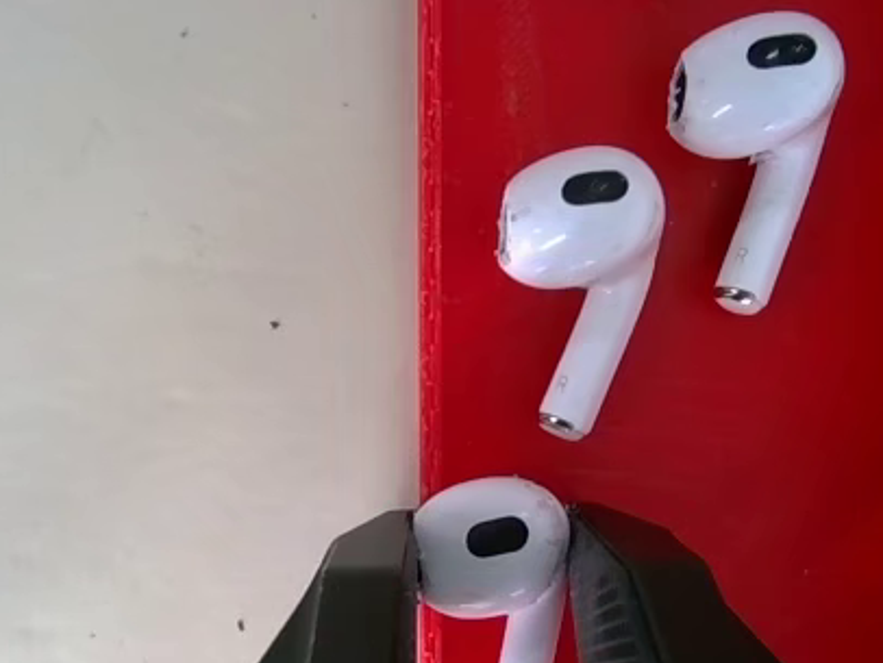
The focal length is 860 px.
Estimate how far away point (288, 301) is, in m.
0.107
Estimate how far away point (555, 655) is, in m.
0.105
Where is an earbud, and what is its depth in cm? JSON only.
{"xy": [757, 83], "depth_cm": 9.5}
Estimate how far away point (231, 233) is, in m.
0.106
